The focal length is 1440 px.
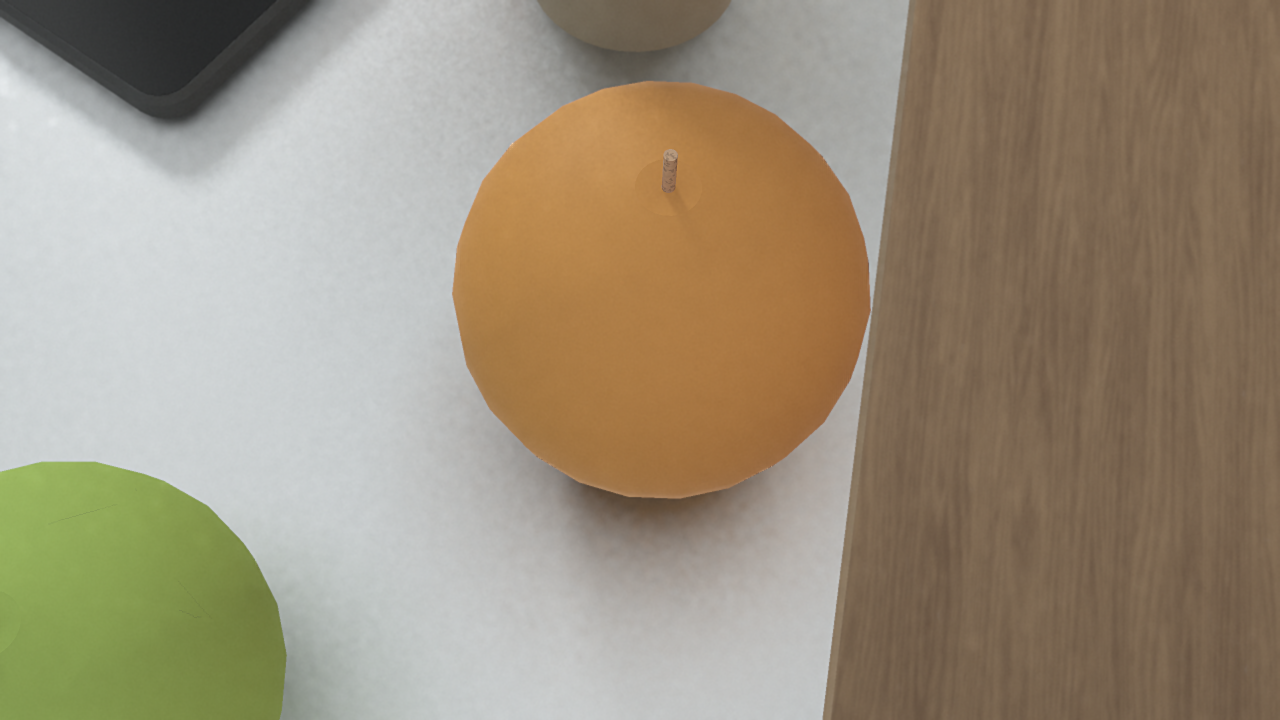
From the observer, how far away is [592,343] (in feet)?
0.843

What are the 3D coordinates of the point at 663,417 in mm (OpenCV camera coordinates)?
(4, 10, 261)

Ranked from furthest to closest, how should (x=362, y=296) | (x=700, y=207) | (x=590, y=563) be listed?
(x=362, y=296) → (x=590, y=563) → (x=700, y=207)

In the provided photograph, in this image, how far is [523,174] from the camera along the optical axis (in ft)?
0.886

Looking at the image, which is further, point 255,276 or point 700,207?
point 255,276

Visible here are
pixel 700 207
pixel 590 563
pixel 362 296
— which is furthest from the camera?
pixel 362 296

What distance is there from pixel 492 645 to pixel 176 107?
15.6 cm

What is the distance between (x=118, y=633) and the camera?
23.2 cm

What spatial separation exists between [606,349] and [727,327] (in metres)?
0.022

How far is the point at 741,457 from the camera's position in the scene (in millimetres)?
272

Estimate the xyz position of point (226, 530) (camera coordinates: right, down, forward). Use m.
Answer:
(-0.076, 0.031, 0.265)

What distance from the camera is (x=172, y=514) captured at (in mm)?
252

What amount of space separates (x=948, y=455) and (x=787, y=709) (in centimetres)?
89.7

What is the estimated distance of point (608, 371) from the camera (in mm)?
258

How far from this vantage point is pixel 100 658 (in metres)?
0.229

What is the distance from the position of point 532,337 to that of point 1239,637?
99.4 cm

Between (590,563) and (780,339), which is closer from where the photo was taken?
(780,339)

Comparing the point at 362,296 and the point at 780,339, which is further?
the point at 362,296

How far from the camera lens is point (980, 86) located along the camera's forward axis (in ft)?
4.358

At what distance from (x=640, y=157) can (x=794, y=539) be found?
0.097 m

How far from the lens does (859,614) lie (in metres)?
1.108

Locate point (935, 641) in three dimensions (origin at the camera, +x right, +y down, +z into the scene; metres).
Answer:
(0.225, 0.214, 1.100)

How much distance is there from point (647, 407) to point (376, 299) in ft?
0.334
